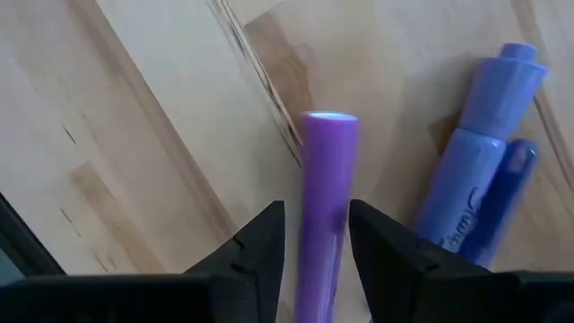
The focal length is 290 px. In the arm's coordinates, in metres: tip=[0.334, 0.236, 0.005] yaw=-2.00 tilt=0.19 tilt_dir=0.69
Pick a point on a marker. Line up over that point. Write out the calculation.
Marker: at (508, 75)
Going straight down, the gripper lands at: (321, 211)
Gap right in the image ≈ 0.056 m
Gap up in the image ≈ 0.049 m
Image right, in the arm's axes = (cos(yaw), sin(yaw)) = (cos(-2.00), sin(-2.00)) = (-0.416, -0.909)
Image up, in the arm's axes = (-sin(yaw), cos(yaw)) = (0.909, -0.416)
Move = gap right * image right + gap up * image up = 0.056 * (-0.416, -0.909) + 0.049 * (0.909, -0.416) = (0.021, -0.071) m
Goal = tip + move = (0.334, 0.236) + (0.021, -0.071) = (0.355, 0.165) m
Length of the move = sqrt(0.021^2 + (-0.071)^2) = 0.074 m
Lined up before the move (within 0.02 m)? 0.074 >= 0.02, so no
